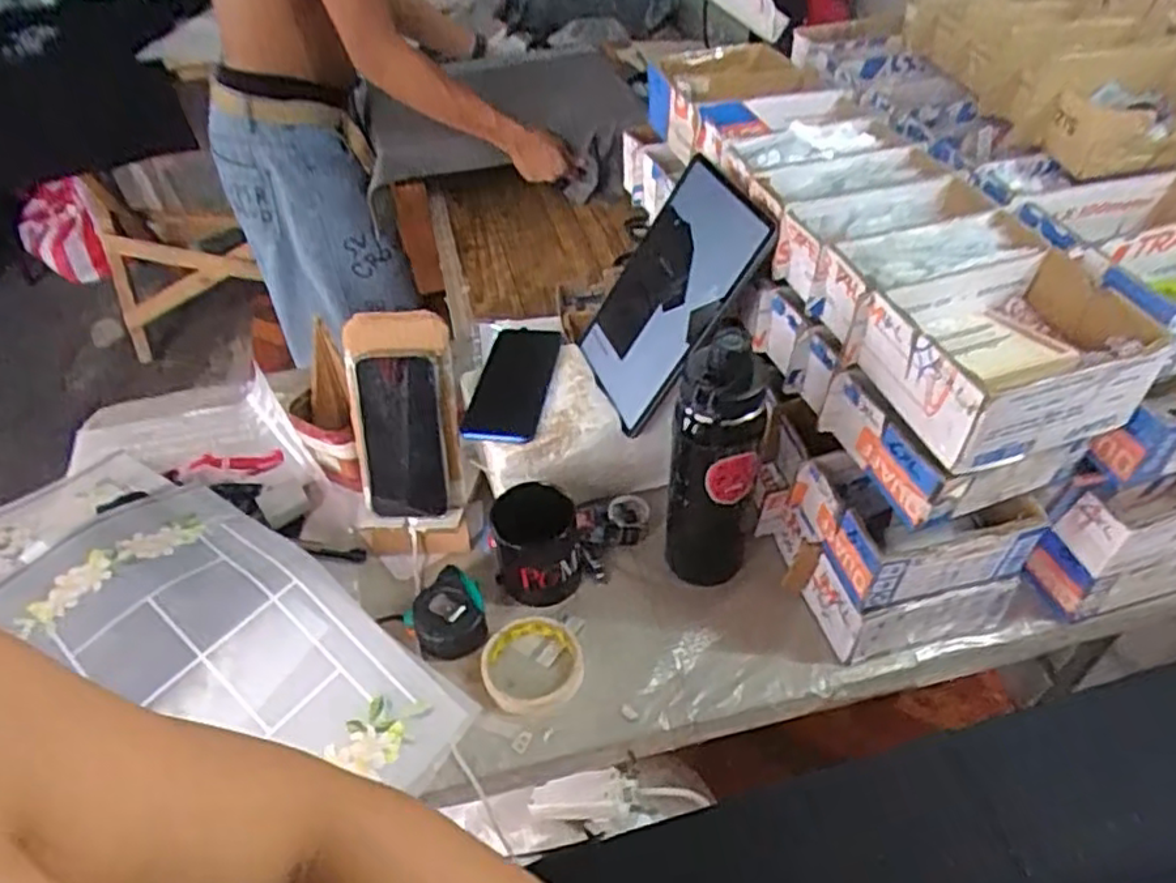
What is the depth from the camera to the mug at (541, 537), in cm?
77.9
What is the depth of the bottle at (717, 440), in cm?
72.1
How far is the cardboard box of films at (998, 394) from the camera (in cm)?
59.8
